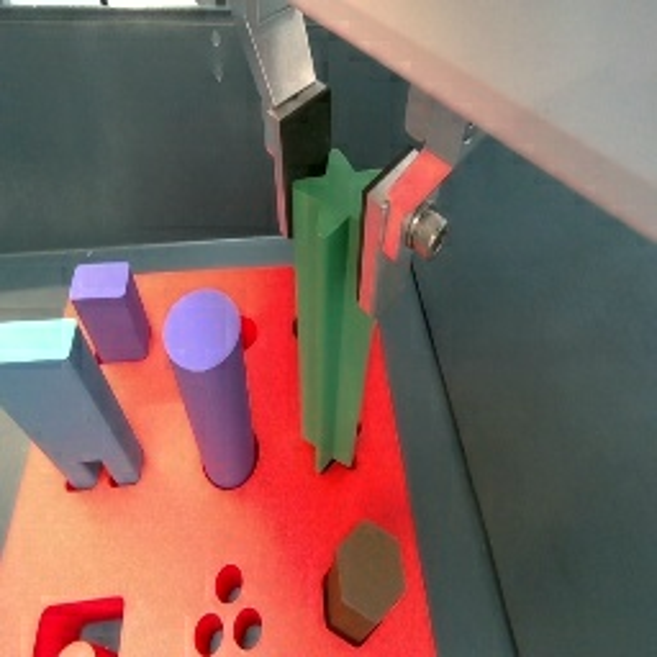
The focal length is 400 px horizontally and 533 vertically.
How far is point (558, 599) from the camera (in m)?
0.242
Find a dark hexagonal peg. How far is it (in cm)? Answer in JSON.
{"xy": [363, 583], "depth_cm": 17.7}
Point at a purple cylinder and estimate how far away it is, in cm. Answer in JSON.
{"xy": [201, 329], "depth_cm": 17.0}
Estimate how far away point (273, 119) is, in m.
0.128
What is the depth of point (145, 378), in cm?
27.1
